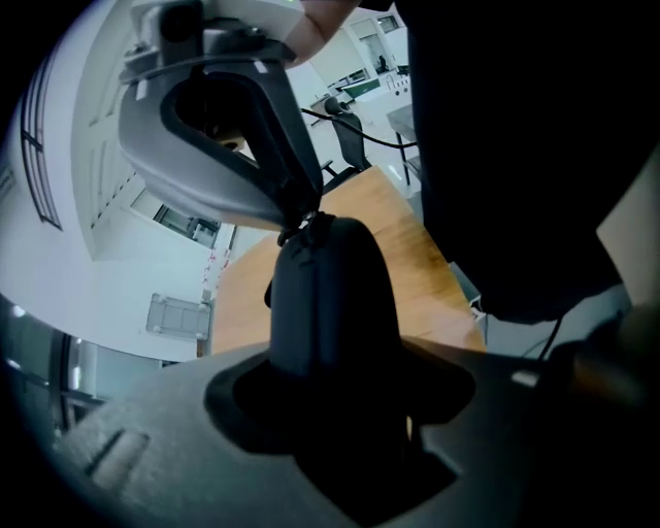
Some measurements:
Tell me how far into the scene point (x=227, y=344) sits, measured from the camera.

Point (x=227, y=344) sits about 51.3 centimeters away.

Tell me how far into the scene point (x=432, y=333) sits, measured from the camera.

Point (x=432, y=333) sits about 23.5 centimeters away.

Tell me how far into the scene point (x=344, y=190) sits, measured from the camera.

Point (x=344, y=190) sits about 48.3 centimeters away.

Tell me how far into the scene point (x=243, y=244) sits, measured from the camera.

Point (x=243, y=244) sits about 314.8 centimeters away.

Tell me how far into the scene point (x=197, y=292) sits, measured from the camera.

Point (x=197, y=292) sits about 223.7 centimeters away.

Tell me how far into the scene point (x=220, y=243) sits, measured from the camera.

Point (x=220, y=243) sits about 303.7 centimeters away.

